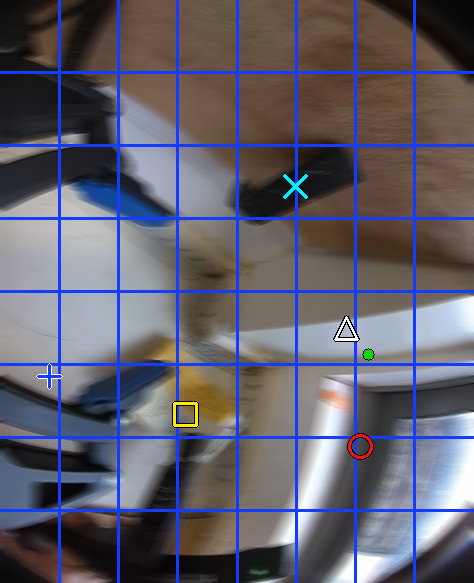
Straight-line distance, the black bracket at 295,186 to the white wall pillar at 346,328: 12 centimeters.
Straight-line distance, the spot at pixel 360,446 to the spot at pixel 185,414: 26 centimeters.
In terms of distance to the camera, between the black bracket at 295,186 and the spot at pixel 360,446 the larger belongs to the spot at pixel 360,446.
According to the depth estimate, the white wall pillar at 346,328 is 16 centimeters from the camera.
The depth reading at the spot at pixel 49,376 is 16 centimeters.
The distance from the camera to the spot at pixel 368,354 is 20 centimeters.
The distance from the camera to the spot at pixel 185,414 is 21 centimeters.
